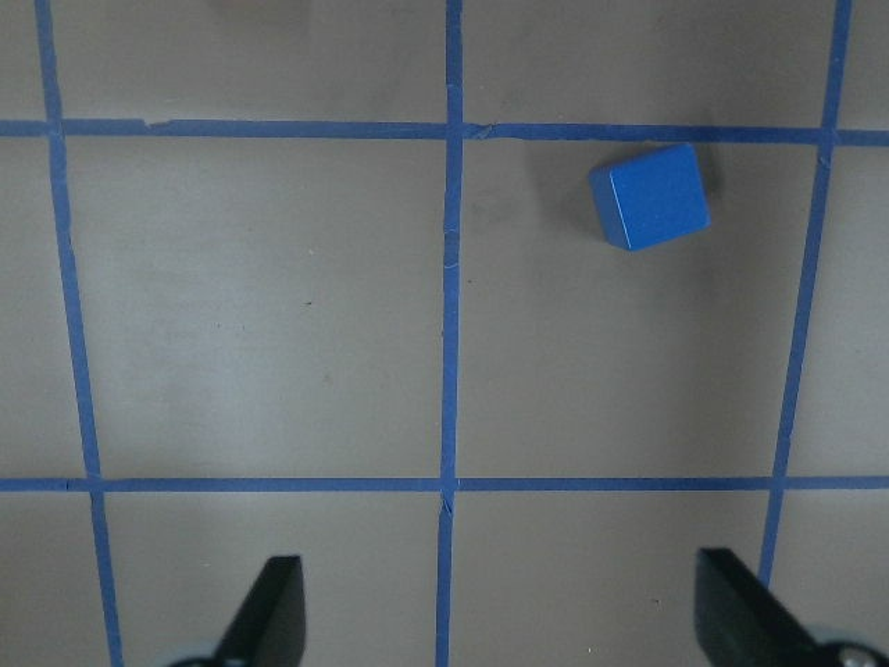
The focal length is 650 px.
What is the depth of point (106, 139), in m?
0.40
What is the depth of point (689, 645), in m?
0.50
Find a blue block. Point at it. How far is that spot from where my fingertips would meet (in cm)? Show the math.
Where the fingertips would meet: pixel (494, 566), depth ≈ 16.0 cm
Blue block: pixel (649, 195), depth ≈ 36.5 cm
Ahead = object depth - fingertip depth = 36.5 - 16.0 = 20.5 cm
Right of the fingertips ≈ 10.2 cm
Down from the fingertips ≈ -13.6 cm
Straight-line distance = sqrt(ahead^2 + right^2 + down^2) = sqrt(20.5^2 + 10.2^2 + (-13.6)^2) = 26.6 cm
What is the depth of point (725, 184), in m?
0.41
